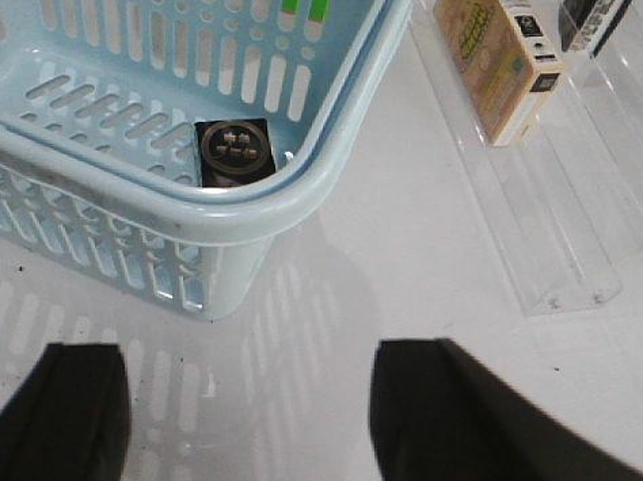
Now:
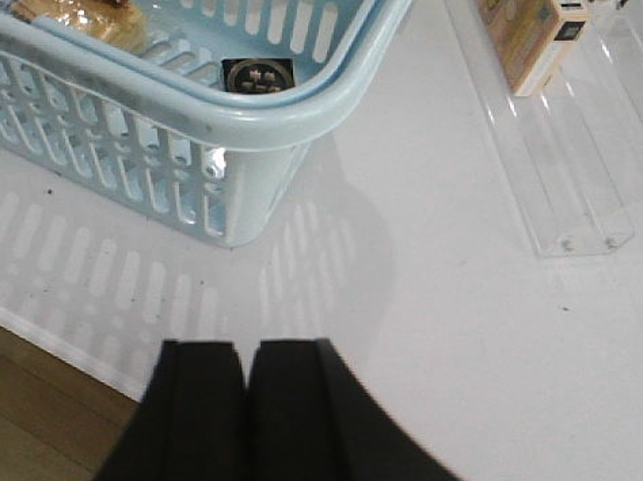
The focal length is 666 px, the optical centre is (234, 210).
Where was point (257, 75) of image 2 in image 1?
[231, 137]
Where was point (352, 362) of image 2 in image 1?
[341, 438]
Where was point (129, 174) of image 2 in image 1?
[102, 252]
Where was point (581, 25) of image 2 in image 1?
[556, 76]
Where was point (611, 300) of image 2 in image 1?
[602, 357]
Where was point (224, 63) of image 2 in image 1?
[197, 125]
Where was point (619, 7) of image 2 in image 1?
[592, 56]
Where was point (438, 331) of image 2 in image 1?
hidden
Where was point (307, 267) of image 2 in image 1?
[291, 336]
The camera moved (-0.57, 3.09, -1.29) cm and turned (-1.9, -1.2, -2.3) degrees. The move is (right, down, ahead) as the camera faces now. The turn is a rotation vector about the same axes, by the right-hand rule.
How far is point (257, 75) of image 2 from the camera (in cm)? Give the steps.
Match in image 1: (231, 137)
Lens distortion: small
Corrected for the turn = (231, 137) rotated by (1.9, 1.2, 2.3) degrees = (248, 115)
Parallax in y = 115 - 75 = 40 px
Pixels from centre = 115 - 210 = -95 px
Depth = (focal length · move down - pixels from centre · move ahead) / parallax = (666 · 3.09 - (-95) · (-1.29)) / 40 = (2057.94 - 122.55) / 40 = 1935.39 / 40 = 48.4 cm
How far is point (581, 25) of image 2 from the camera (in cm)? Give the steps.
Match in image 1: (556, 76)
Lens distortion: small
Corrected for the turn = (556, 76) rotated by (1.9, 1.2, 2.3) degrees = (581, 65)
Parallax in y = 65 - 25 = 40 px
Pixels from centre = 65 - 210 = -145 px
Depth = (focal length · move down - pixels from centre · move ahead) / parallax = (666 · 3.09 - (-145) · (-1.29)) / 40 = (2057.94 - 187.05) / 40 = 1870.89 / 40 = 46.8 cm
